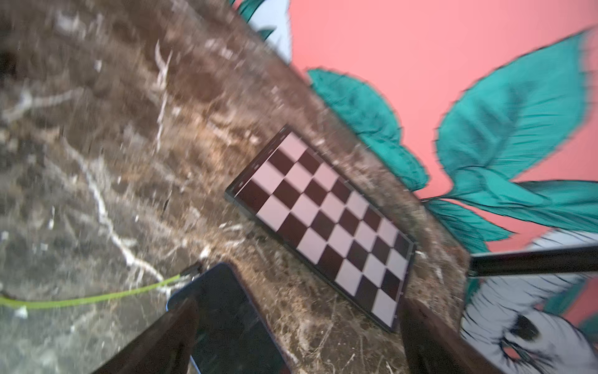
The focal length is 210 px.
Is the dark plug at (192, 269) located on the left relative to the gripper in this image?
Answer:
yep
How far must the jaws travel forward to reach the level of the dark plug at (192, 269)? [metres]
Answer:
about 0.109 m
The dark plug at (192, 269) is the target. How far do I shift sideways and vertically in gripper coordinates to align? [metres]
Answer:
left: 0.116 m; down: 0.088 m
